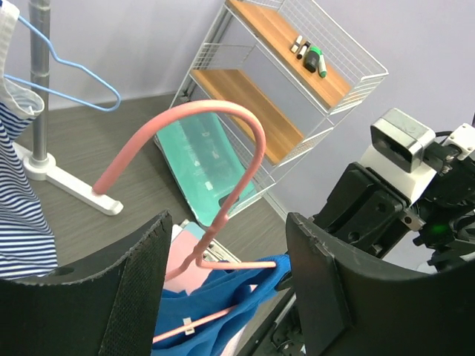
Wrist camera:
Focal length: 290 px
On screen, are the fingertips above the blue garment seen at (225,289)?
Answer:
Yes.
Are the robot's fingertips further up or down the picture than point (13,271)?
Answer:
Up.
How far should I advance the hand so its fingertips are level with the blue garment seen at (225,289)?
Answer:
Approx. 0.4 in.
